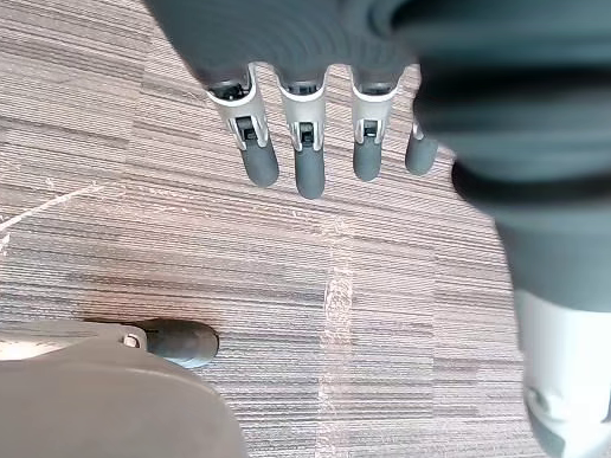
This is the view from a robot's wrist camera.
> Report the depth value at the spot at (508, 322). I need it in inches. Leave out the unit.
25.8
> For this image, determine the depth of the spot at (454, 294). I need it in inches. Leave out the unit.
24.9
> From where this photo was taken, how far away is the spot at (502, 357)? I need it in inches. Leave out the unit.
25.2
